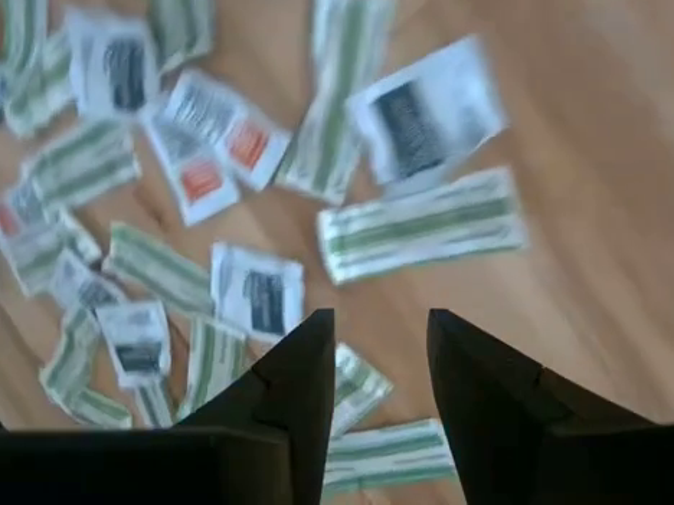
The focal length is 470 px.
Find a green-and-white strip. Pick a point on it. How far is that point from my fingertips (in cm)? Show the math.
Where the fingertips would meet: pixel (389, 325), depth ≈ 10.9 cm
Green-and-white strip: pixel (454, 222), depth ≈ 19.8 cm
Ahead = object depth - fingertip depth = 19.8 - 10.9 = 8.9 cm
Right of the fingertips ≈ 3.6 cm
Down from the fingertips ≈ -2.9 cm
Distance = √(ahead² + right² + down²) = √(8.9² + 3.6² + (-2.9)²) = 10.0 cm
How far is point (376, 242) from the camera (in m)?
0.21
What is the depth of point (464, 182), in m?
0.19
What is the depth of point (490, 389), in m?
0.07
